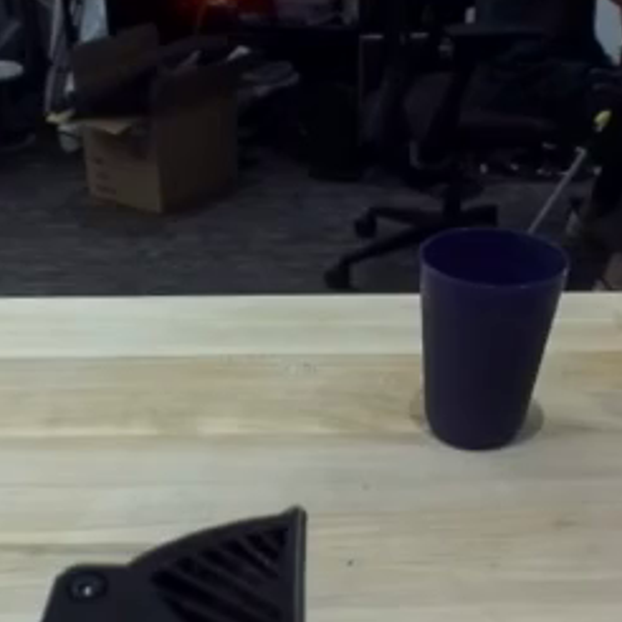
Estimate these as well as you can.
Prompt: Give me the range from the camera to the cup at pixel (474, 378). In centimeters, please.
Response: around 48 centimeters

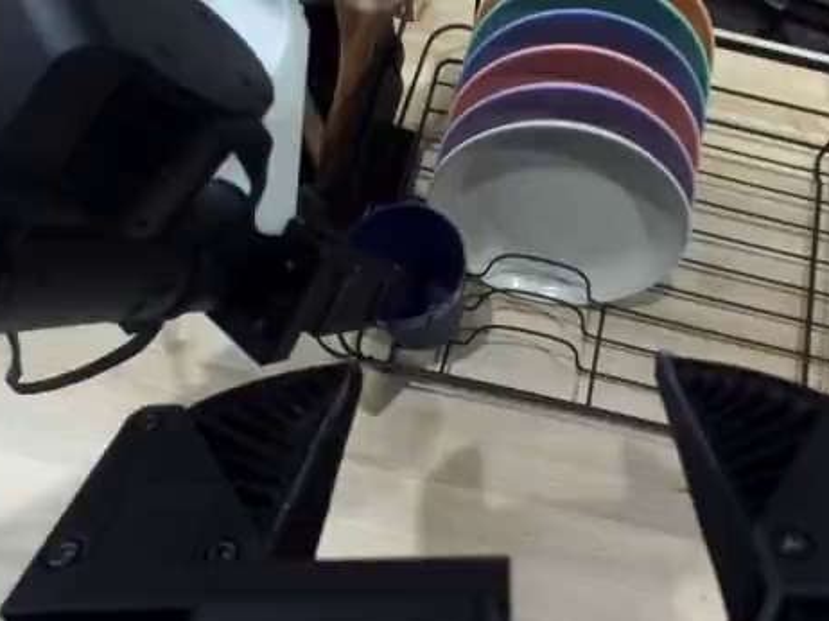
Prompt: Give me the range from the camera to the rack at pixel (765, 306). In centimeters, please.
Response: around 53 centimeters

